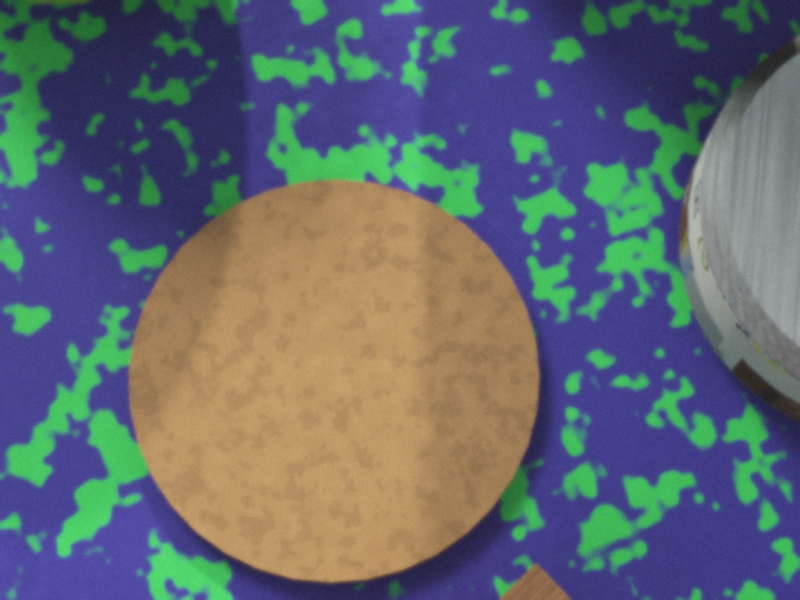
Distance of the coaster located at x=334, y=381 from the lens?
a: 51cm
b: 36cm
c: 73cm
b
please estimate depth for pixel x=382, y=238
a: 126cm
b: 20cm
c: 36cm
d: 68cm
c
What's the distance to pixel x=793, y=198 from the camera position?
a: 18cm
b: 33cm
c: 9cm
b
